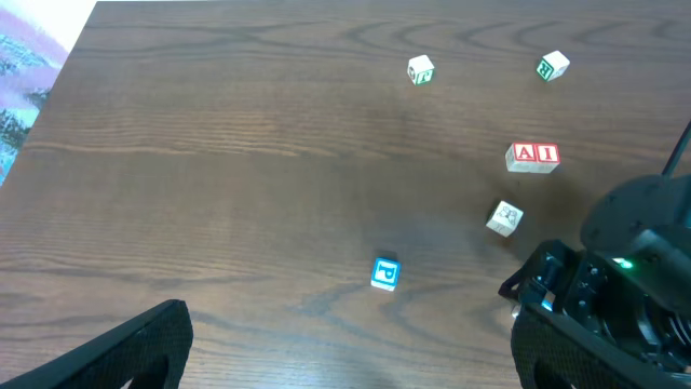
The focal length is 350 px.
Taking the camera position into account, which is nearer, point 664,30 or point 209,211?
point 209,211

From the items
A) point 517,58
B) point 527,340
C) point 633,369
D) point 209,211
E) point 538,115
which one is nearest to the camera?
point 633,369

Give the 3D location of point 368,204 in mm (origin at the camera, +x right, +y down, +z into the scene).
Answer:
(28, 14, 489)

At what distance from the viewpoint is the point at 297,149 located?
0.532 metres

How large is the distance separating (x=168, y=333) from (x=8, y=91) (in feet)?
3.304

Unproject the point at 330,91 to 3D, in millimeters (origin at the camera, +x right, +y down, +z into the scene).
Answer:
(-28, -169, 575)

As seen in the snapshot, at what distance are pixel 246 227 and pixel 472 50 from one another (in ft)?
1.551

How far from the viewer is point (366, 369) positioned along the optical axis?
404 mm

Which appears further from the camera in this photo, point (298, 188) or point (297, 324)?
point (298, 188)

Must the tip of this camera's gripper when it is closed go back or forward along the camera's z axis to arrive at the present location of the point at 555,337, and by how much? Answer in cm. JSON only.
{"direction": "back", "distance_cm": 2.0}

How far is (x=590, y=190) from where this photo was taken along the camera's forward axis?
0.482m

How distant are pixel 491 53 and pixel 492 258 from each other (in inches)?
14.09

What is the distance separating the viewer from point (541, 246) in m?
0.317

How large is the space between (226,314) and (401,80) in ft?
1.437

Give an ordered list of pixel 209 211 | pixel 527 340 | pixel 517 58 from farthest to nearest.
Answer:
1. pixel 517 58
2. pixel 209 211
3. pixel 527 340

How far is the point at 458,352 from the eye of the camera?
16.00 inches

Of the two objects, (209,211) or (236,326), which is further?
(209,211)

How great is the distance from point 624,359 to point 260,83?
602 millimetres

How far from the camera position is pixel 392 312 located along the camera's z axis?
42.8cm

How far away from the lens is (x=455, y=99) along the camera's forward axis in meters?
0.556

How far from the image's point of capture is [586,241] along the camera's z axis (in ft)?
0.693

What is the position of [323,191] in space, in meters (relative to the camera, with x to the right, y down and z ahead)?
(-0.035, -0.004, 0.500)

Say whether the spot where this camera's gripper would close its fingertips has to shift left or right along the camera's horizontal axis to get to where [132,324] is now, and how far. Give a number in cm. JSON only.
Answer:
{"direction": "left", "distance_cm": 4.6}

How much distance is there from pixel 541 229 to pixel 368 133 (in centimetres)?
27.5

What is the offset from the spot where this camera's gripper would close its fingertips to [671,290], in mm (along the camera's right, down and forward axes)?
(170, 16, 86)

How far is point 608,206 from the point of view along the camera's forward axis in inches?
8.26

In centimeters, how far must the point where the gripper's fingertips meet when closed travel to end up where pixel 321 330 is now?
35.4
